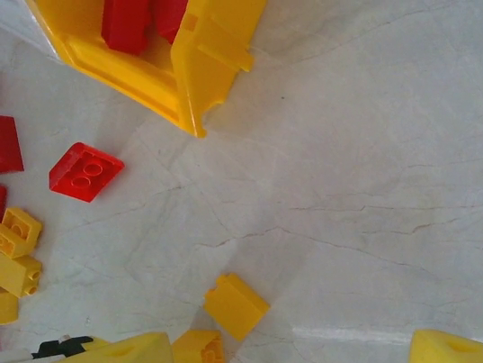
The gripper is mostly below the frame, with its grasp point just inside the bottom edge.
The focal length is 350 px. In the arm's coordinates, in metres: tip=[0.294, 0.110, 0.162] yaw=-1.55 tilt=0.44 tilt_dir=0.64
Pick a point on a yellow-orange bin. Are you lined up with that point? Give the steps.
Yellow-orange bin: at (192, 62)
Spot straight below the gripper: (347, 245)
Offset right in the picture ≈ -0.073 m
Offset up in the picture ≈ 0.106 m
Picture right, in the arm's axes = (cos(yaw), sin(yaw)) = (cos(-1.55), sin(-1.55)) = (0.021, -1.000)
Picture up, in the arm's axes = (-sin(yaw), cos(yaw)) = (1.000, 0.021)
Move = offset right × picture right + offset up × picture up = -0.073 × (0.021, -1.000) + 0.106 × (1.000, 0.021) = (0.104, 0.075) m
New position = tip + move = (0.294, 0.110) + (0.104, 0.075) = (0.398, 0.185) m
Length of the move = √(0.104² + 0.075²) = 0.128 m
Lined up (within 0.02 m)? 0.128 ≥ 0.02, so no
